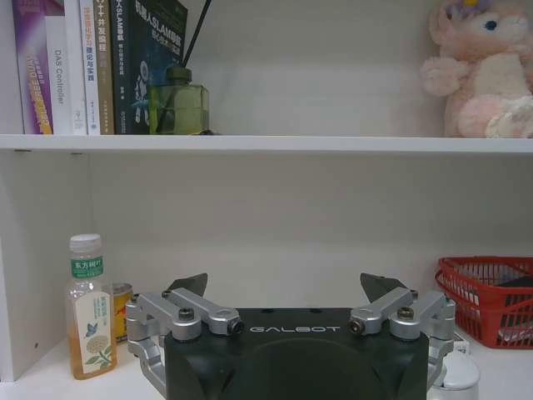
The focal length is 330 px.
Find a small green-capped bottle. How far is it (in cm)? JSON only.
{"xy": [179, 108], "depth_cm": 52.6}
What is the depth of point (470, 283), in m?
0.56
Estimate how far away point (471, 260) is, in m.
0.69
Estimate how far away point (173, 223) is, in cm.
67.8
